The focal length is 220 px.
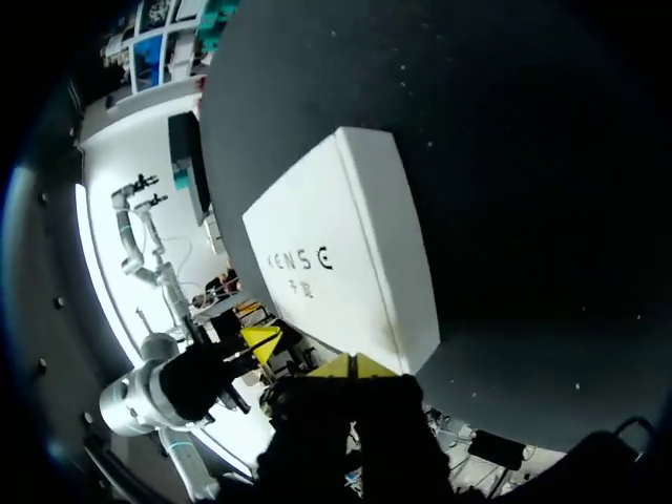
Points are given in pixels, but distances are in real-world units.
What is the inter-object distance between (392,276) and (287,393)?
7.2cm

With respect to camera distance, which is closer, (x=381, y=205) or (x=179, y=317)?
(x=381, y=205)

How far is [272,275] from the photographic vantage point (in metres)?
0.236

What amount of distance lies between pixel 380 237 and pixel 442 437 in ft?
3.515

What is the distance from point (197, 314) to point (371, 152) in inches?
74.81

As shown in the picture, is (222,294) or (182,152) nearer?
(182,152)

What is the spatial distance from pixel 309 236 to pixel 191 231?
10.348 feet

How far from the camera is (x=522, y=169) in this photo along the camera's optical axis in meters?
0.066

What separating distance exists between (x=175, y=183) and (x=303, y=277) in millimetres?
2303

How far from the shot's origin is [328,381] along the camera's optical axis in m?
0.075

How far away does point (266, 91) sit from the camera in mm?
171

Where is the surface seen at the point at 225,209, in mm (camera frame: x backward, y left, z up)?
(-488, 327, 155)

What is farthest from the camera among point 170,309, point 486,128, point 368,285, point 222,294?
point 222,294

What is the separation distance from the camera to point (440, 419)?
2.776 ft

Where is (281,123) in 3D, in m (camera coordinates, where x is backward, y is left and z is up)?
(-0.175, 0.069, 0.145)

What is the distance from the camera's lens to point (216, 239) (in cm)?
240.6

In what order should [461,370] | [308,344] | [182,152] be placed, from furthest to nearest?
[308,344], [182,152], [461,370]

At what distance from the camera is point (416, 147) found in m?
0.101

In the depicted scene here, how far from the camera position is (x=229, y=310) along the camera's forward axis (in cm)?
184.9

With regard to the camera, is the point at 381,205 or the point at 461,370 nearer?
the point at 381,205

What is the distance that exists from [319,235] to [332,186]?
35 mm

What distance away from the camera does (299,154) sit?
17.5 centimetres

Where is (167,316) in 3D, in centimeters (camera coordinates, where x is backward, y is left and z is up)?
(-232.3, 268.6, -68.9)
